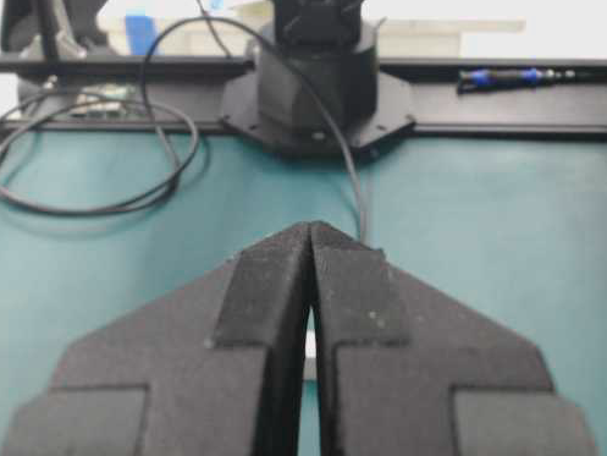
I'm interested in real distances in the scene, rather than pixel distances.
[INFO] point (136, 10) → point (230, 88) length: 58.8 centimeters
[INFO] point (230, 88) depth value: 86.5 centimeters
[INFO] point (419, 69) range from camera: 91.7 centimeters
[INFO] farther from viewpoint point (70, 56) vs point (136, 10): point (136, 10)
[INFO] point (152, 84) ↔ point (122, 12) distance: 48.2 centimeters
[INFO] point (6, 203)/point (152, 84) closer to camera: point (6, 203)
[INFO] range point (419, 69) to point (70, 56): 41.7 centimeters
